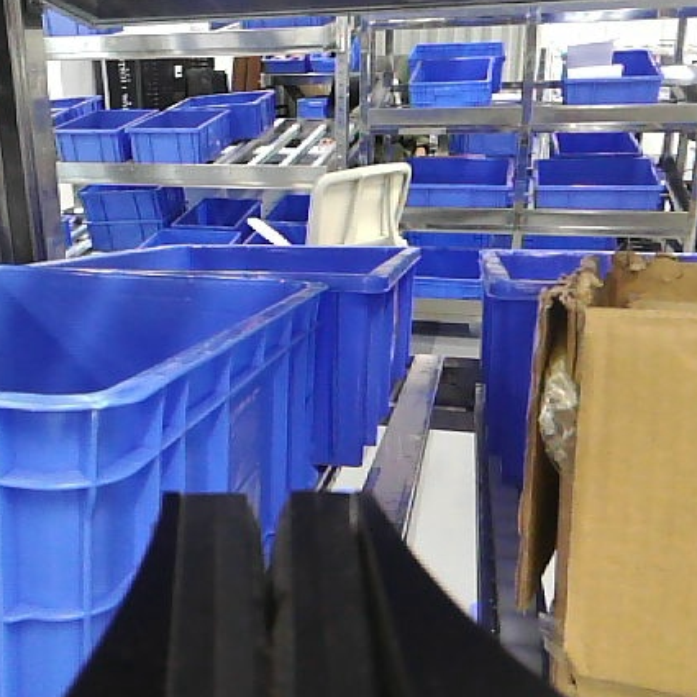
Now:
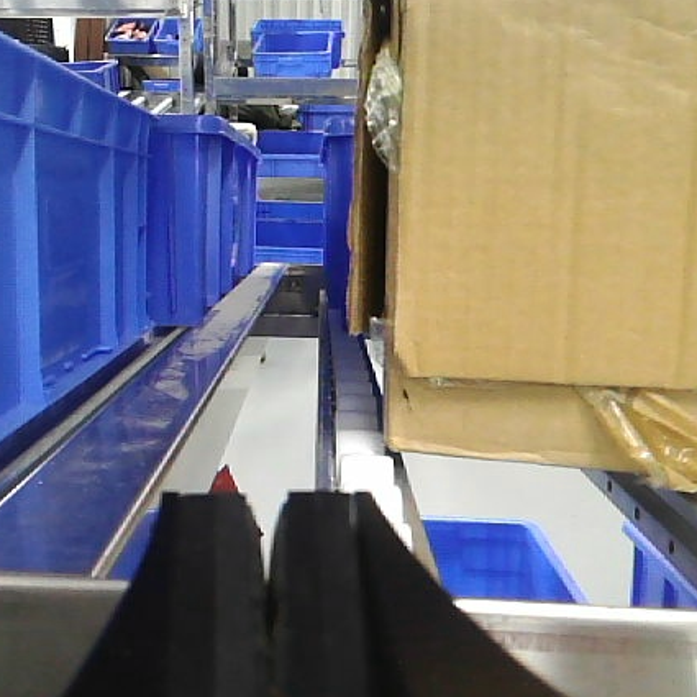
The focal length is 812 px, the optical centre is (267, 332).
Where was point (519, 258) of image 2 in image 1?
[696, 581]
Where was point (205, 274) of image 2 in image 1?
[366, 418]
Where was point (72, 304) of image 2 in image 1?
hidden
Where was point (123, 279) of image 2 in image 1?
[292, 450]
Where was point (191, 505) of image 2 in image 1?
on the gripper
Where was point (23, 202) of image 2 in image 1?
[217, 469]
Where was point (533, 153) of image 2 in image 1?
out of view
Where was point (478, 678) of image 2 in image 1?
on the gripper
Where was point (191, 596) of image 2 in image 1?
on the gripper
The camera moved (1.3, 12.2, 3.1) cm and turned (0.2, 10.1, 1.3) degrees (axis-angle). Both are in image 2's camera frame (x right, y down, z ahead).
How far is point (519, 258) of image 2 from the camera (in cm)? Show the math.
Same point in image 1: (696, 581)
Lens distortion: small
Without the rotation = (696, 581) rotated by (-0.2, -10.1, -1.3) degrees = (532, 558)
Shift in y = 558 - 258 = 300 px
Pixels from centre = 558 - 332 = 226 px
Depth = (focal length * move down - pixels from centre * move ahead) / shift = (812 * 12.2 - 226 * 3.1) / 300 = (9906.4 - 700.6) / 300 = 9205.8 / 300 = 30.7 cm
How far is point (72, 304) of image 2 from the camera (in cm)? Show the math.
Same point in image 1: hidden, so can't triangulate
Depth by eye ~ 43.8 cm
